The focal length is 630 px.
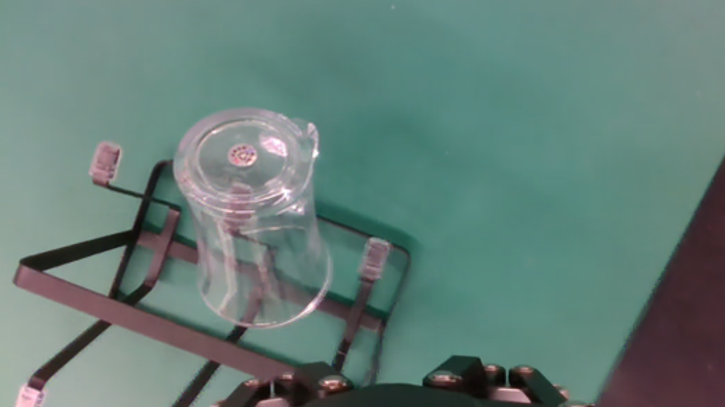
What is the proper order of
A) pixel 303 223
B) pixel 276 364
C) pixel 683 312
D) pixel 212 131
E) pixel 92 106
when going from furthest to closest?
pixel 683 312 → pixel 92 106 → pixel 303 223 → pixel 212 131 → pixel 276 364

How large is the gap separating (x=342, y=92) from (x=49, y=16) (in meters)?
0.22

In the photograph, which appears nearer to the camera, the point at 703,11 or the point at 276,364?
the point at 276,364

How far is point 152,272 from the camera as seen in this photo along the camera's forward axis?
1.589ft

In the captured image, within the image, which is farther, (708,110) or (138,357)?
(138,357)

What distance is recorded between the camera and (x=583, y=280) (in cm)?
46.6

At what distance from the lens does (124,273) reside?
491 millimetres

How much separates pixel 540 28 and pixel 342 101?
15.4cm

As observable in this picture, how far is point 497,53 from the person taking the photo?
17.99 inches

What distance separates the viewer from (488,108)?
0.46 meters

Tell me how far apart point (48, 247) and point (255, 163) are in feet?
0.81

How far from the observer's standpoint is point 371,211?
0.47 metres

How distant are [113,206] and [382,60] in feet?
0.76

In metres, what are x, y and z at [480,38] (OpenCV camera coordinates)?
(0.086, -0.121, 0.457)

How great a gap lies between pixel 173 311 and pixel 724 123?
0.43m

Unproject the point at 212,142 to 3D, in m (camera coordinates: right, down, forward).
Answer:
(-0.080, -0.032, 0.343)

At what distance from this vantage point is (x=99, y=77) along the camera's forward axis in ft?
1.58

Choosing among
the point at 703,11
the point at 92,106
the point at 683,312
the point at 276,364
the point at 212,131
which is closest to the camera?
the point at 276,364

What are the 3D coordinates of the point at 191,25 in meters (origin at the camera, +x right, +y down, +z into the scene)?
(-0.125, -0.131, 0.473)

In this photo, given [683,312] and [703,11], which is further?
[683,312]

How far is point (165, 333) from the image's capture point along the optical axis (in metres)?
0.32

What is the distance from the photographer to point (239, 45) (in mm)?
472

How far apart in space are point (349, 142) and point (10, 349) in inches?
12.19
